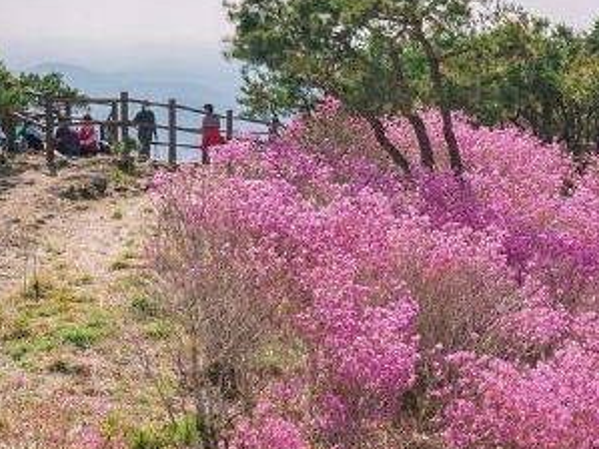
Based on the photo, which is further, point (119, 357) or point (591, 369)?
point (119, 357)

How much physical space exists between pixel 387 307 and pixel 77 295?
571 centimetres

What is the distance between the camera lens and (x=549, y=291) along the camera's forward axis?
37.3 ft

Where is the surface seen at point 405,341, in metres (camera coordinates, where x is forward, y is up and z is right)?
(8.95, -1.19, 1.08)

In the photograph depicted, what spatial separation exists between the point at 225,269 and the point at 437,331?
229 centimetres

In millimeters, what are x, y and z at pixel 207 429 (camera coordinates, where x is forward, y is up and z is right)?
(8528, -1958, -870)

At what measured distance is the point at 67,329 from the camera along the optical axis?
11.2 meters

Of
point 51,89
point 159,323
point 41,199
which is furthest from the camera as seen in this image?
point 51,89

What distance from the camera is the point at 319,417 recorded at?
290 inches

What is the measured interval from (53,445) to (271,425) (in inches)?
62.8

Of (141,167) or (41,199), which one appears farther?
(141,167)

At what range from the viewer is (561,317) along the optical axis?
9617mm

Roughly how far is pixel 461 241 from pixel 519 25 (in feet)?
21.8

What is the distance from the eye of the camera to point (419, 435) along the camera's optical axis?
7.96 m

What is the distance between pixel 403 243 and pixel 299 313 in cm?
174

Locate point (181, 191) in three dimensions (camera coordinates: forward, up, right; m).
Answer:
(11.29, 0.40, -1.46)

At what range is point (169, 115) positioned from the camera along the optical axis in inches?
944

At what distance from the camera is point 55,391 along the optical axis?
9261mm

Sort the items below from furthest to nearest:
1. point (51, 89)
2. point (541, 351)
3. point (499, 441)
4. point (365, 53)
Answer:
point (51, 89) > point (365, 53) > point (541, 351) > point (499, 441)

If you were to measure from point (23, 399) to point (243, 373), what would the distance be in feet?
7.28

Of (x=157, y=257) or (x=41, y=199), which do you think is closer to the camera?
(x=157, y=257)

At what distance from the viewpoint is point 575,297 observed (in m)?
11.2

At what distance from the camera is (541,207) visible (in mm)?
14380
